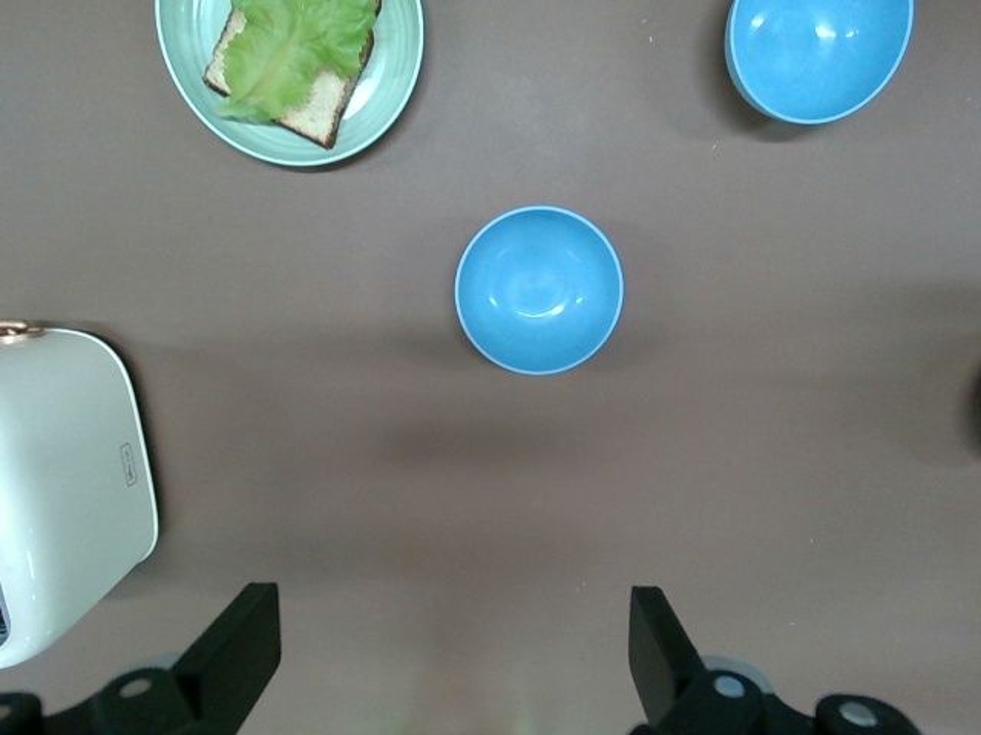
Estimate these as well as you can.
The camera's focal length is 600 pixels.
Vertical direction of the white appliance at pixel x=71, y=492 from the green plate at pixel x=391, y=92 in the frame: down
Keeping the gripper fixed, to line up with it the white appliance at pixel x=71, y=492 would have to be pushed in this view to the right.
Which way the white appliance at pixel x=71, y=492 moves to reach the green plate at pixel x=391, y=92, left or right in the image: right.
